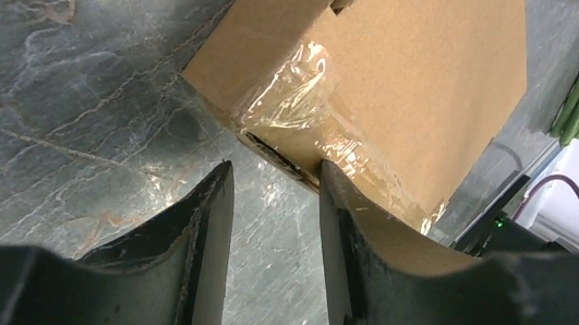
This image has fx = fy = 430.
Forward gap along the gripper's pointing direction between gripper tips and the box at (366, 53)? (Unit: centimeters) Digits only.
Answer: 1.9
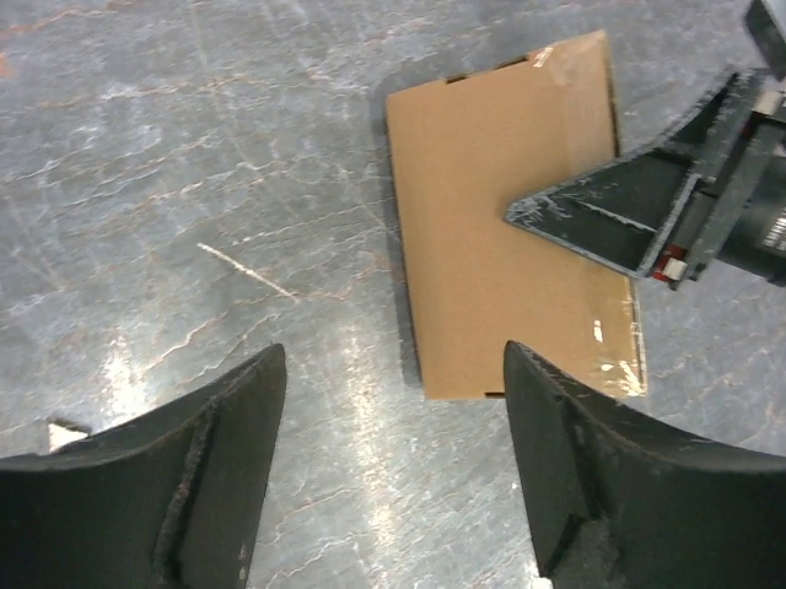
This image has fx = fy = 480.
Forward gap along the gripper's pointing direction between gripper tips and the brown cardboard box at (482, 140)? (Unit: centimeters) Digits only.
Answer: 17.0
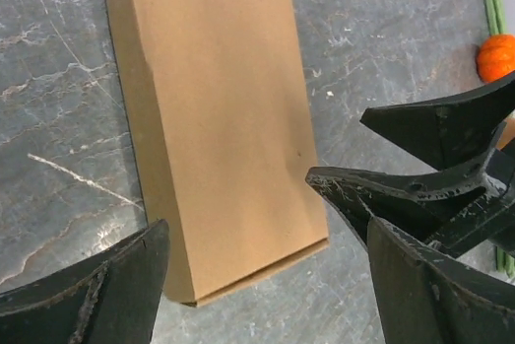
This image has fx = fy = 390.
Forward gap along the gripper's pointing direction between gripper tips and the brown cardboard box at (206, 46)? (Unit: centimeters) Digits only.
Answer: 13.3
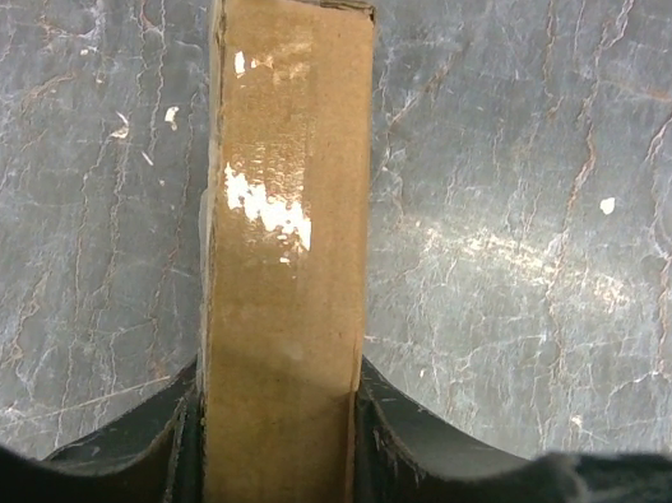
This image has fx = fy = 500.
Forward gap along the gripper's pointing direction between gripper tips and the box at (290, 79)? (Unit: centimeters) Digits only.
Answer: 1.5
